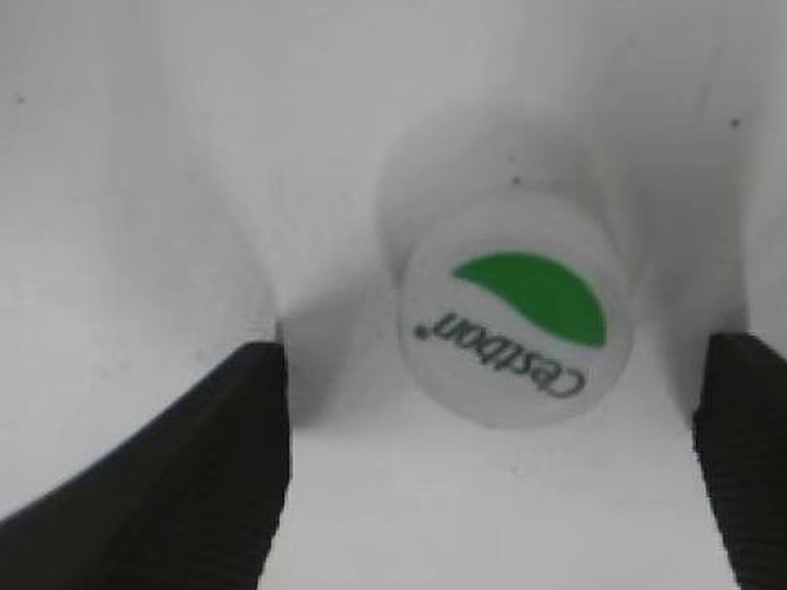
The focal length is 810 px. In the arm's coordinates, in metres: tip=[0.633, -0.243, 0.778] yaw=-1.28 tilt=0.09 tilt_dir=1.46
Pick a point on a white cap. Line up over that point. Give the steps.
White cap: pixel (515, 308)
Where the gripper would land: (500, 402)
Gap right in the image ≈ 0.003 m
Gap up in the image ≈ 0.028 m
Image right, in the arm's axes = (cos(yaw), sin(yaw)) = (cos(-1.28), sin(-1.28)) = (0.287, -0.958)
Image up, in the arm's axes = (-sin(yaw), cos(yaw)) = (0.958, 0.287)
Move = gap right × image right + gap up × image up = 0.003 × (0.287, -0.958) + 0.028 × (0.958, 0.287) = (0.028, 0.005) m
Goal = tip + move = (0.633, -0.243) + (0.028, 0.005) = (0.661, -0.238) m
Distance to move = √(0.028² + 0.005²) = 0.028 m
Lined up to begin with (within 0.02 m)? 0.028 ≥ 0.02, so no
